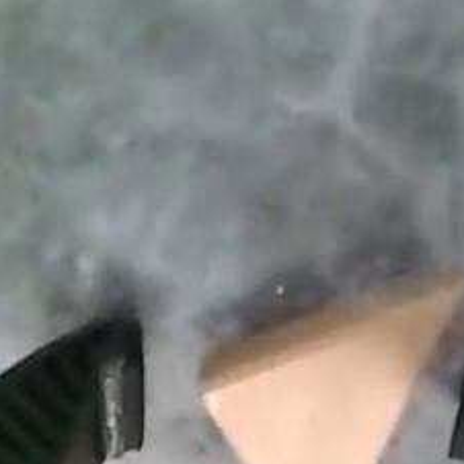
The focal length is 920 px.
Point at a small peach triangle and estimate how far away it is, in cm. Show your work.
Location: (323, 417)
Endpoints: (232, 347), (394, 431)
Size in the image = √((394 - 232)² + (431 - 347)²) = 182 px
Physical size ≈ 2.3 cm
Depth = focal length · physical size / size in the image = 920 · 2.3 / 182 = 11.6 cm
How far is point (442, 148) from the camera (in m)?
0.11
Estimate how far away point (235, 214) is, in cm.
11.1
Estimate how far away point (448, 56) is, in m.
0.10
